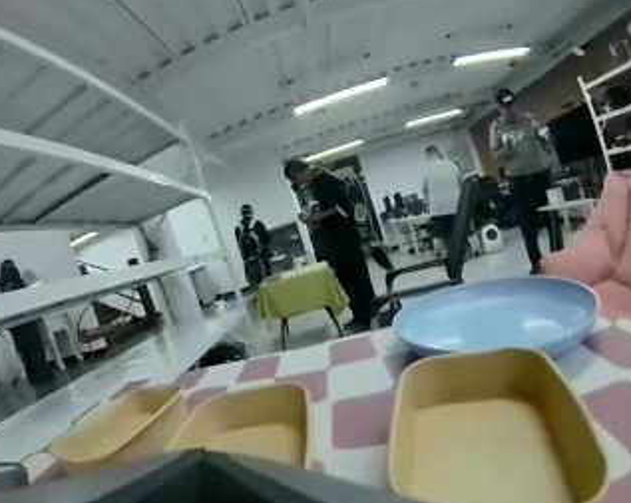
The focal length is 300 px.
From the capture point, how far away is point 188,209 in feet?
17.15

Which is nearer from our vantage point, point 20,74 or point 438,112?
point 20,74

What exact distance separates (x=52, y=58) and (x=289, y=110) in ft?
12.90

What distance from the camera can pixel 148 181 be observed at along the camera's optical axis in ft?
3.95

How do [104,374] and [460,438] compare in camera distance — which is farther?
[104,374]

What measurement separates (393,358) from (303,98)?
4615 mm

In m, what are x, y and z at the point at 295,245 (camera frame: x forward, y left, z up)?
(5.326, 0.335, 0.108)

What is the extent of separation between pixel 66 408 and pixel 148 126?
1.52 meters

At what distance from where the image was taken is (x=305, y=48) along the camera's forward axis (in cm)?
313.1

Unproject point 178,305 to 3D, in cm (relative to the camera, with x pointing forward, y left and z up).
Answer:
(202.0, 99.5, -38.2)

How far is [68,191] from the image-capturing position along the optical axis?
95.4 cm

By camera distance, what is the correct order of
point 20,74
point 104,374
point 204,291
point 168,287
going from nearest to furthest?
1. point 20,74
2. point 104,374
3. point 168,287
4. point 204,291

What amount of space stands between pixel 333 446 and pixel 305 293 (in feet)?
7.68

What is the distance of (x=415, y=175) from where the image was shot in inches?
225.40

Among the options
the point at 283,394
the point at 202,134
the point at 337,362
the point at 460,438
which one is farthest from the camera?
the point at 202,134

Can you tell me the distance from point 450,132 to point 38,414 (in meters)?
6.79

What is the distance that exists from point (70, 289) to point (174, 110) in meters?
3.35

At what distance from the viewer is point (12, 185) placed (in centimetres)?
67.4

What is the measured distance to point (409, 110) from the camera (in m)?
5.58

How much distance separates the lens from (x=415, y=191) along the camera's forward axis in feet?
18.84

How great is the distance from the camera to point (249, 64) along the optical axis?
3032 millimetres

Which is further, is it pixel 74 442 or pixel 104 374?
pixel 104 374

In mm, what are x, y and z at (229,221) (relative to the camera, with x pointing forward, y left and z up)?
(5259, 1487, 563)
